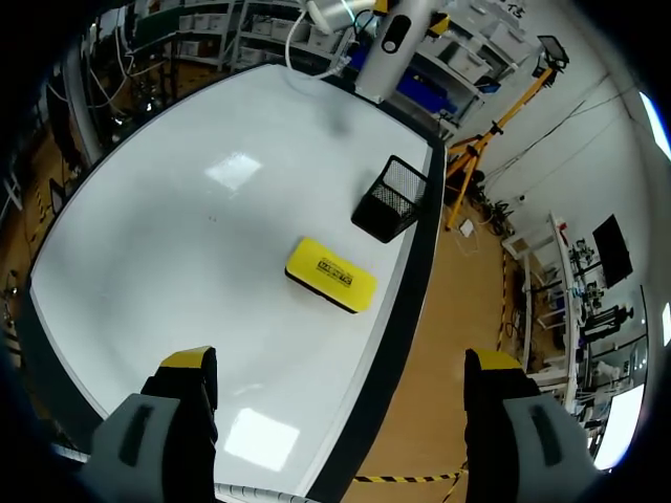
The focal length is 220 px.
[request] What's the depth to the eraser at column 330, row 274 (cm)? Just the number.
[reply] 26.4
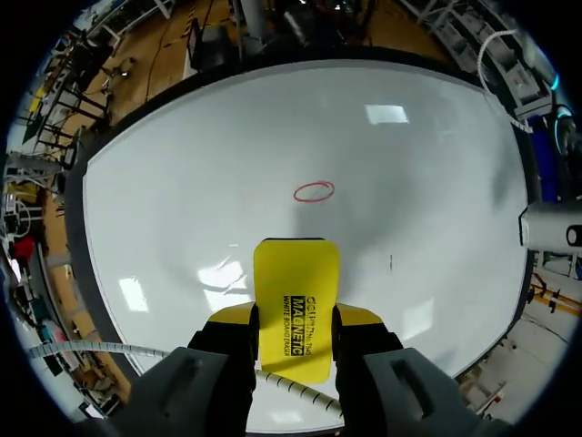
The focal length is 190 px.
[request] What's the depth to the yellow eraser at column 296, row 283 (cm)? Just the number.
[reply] 10.6
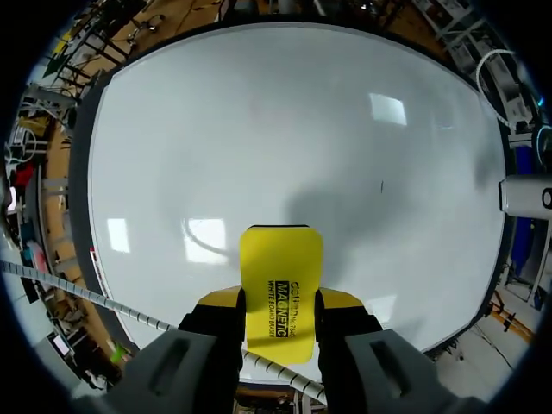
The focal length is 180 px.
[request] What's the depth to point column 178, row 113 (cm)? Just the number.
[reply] 17.0
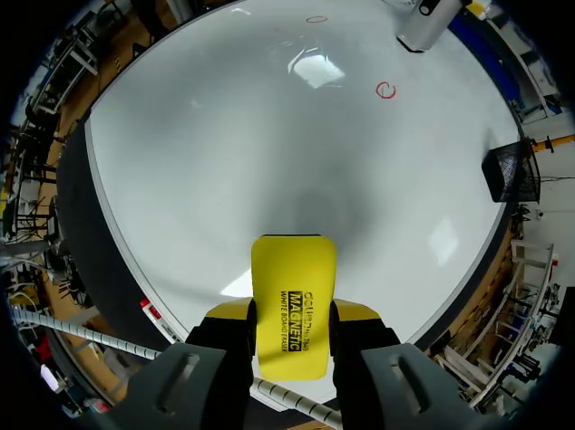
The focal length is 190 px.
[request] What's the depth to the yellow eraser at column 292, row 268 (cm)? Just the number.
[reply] 10.4
